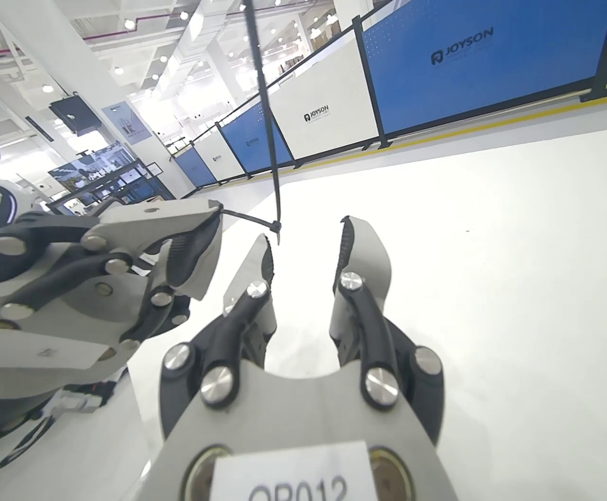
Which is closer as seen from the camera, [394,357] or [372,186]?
[394,357]

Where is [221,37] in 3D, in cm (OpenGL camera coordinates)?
(-183.1, 374.8, -400.4)

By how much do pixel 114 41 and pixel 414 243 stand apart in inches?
199.63

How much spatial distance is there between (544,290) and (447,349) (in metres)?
0.097

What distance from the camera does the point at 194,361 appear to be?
2.58 inches

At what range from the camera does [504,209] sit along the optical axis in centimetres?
25.9

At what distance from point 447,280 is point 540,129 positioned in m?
1.417

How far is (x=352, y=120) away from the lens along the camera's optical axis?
73.62 inches

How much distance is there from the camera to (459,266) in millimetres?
227

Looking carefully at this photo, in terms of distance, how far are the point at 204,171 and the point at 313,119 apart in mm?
2443

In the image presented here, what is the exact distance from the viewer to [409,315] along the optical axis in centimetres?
21.0

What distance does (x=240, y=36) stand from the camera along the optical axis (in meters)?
4.044

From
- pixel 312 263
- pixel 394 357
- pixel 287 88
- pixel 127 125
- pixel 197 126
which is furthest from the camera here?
pixel 197 126

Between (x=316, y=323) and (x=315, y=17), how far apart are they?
5.545 m

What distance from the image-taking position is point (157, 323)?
114mm

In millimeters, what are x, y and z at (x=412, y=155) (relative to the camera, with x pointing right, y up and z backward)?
(661, 563, -1479)

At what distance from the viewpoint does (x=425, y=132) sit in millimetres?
1646

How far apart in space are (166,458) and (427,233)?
29.9 cm

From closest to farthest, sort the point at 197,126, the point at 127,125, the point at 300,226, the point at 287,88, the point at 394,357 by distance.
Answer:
the point at 394,357 < the point at 300,226 < the point at 287,88 < the point at 127,125 < the point at 197,126

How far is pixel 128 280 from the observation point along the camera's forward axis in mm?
122

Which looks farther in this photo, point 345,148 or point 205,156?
point 205,156

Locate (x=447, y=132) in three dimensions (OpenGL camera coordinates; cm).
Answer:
(90.0, 71.6, -146.7)

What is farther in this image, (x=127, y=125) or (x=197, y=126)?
(x=197, y=126)
